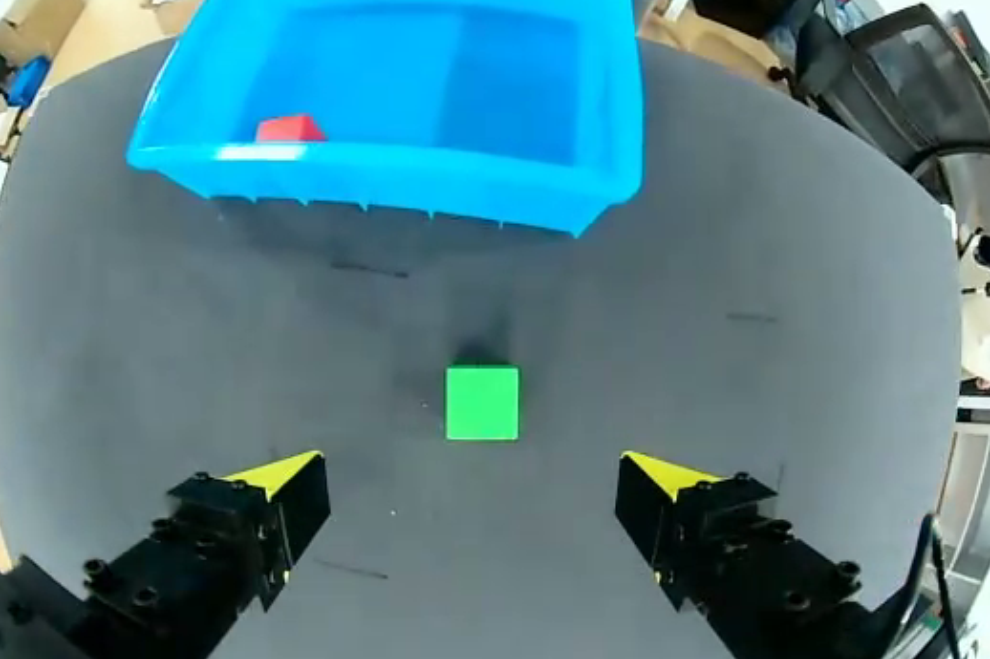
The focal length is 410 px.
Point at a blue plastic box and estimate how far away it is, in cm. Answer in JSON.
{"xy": [459, 54], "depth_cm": 19.9}
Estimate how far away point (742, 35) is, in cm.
102.3
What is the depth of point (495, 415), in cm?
15.8
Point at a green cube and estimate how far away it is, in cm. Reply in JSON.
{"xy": [480, 392], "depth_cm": 15.8}
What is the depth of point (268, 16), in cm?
18.4
